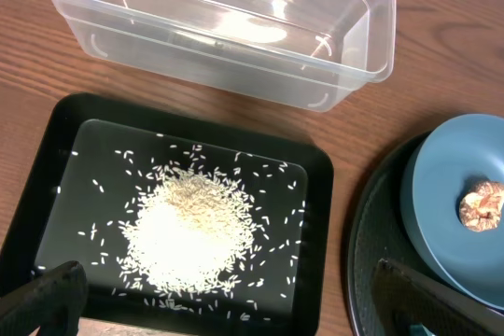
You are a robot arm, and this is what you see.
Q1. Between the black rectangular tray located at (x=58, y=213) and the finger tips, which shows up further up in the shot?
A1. The black rectangular tray located at (x=58, y=213) is further up in the shot.

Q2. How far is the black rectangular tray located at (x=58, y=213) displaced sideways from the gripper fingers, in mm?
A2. Lining my fingers up with the black rectangular tray located at (x=58, y=213) takes a sideways move of 164 millimeters to the left.

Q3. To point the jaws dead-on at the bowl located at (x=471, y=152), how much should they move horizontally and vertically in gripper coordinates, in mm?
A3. The alignment correction needed for the bowl located at (x=471, y=152) in the tool frame is 291 millimeters to the right and 70 millimeters down.

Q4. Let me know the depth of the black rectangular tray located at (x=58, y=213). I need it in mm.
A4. Along the camera's viewing axis, the black rectangular tray located at (x=58, y=213) is 287 millimeters out.

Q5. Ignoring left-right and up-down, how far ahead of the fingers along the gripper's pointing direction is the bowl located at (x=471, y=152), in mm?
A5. Moving straight along its axis, the tool tip reaches the level of the bowl located at (x=471, y=152) after 263 millimeters.

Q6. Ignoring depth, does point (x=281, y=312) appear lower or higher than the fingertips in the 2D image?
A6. In the 2D image, point (x=281, y=312) appears lower than the fingertips.

